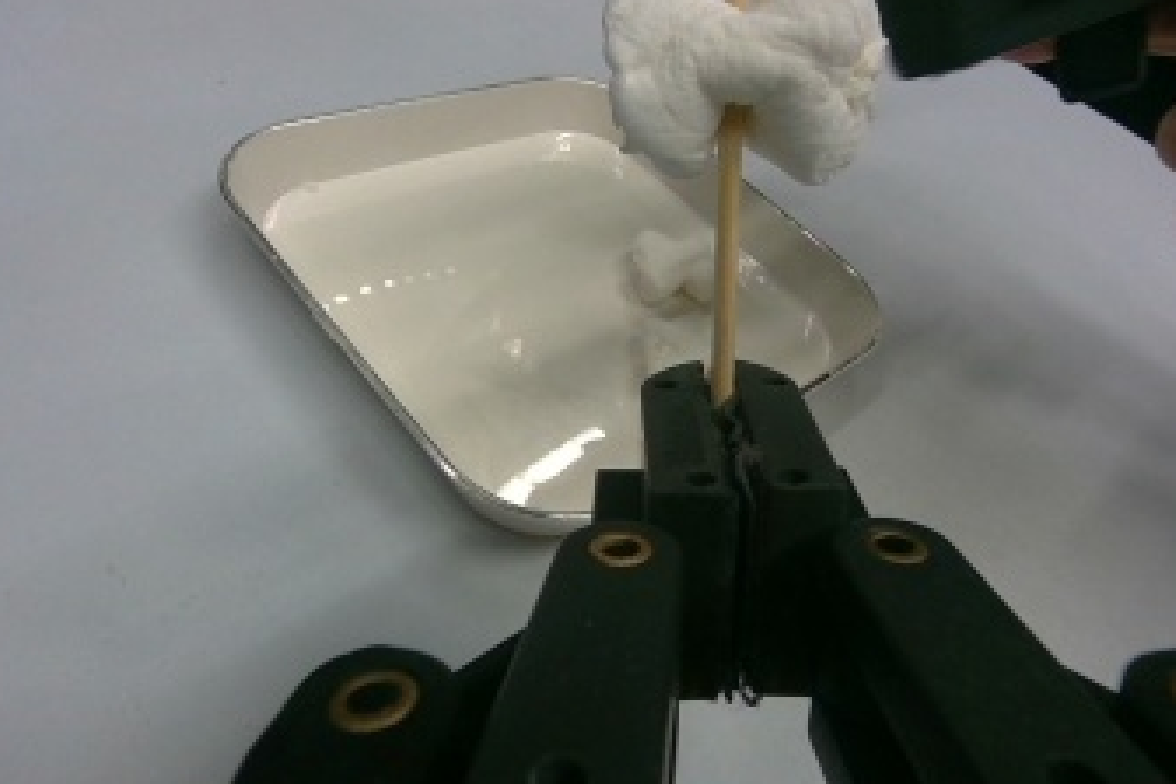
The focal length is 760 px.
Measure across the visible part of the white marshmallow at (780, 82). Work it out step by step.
Real span ≈ 3.9 cm
Endpoints: (610, 82), (876, 82)
Span in pixels = 876 - 610 = 266 px
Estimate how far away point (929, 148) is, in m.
0.362
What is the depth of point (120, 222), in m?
0.198
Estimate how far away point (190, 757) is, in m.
0.127
